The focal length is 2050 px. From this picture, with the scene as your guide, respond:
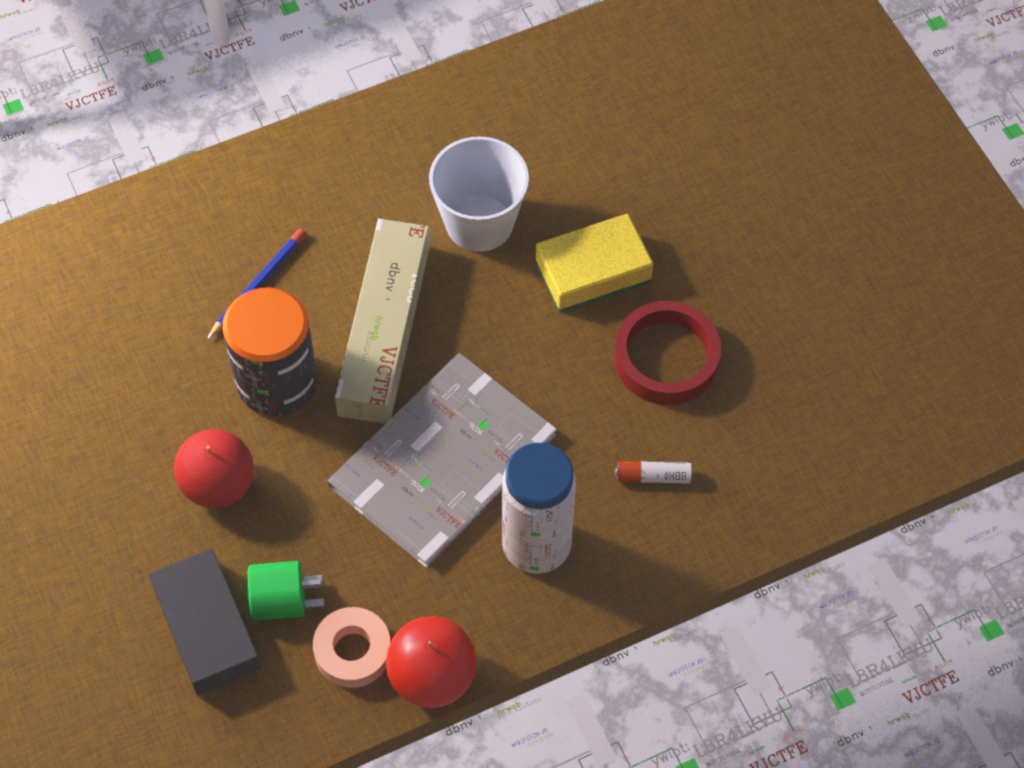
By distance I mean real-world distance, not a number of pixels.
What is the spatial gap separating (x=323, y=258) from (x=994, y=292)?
2.065 ft

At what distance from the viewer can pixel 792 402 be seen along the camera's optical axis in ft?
6.092

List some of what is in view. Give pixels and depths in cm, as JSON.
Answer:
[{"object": "box", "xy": [205, 621], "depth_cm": 172.1}]

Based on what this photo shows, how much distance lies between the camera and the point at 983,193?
6.450 feet

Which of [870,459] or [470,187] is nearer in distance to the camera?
[870,459]

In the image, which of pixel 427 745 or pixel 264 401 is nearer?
pixel 264 401

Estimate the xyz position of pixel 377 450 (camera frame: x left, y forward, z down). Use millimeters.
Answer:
(119, 1817, 59)

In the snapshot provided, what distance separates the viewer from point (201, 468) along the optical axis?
1754mm

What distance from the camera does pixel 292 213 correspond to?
195.1 centimetres

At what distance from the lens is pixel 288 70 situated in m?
3.104

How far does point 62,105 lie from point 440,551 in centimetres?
153.3

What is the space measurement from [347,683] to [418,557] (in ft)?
0.430

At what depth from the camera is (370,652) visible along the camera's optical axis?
1.720 meters

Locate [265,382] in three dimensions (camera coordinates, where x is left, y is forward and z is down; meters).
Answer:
(0.215, 1.786, -0.001)

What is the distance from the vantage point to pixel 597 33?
80.91 inches

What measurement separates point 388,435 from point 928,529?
45.26 inches

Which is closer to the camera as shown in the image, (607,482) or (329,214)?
(607,482)

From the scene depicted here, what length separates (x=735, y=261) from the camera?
192.8 cm
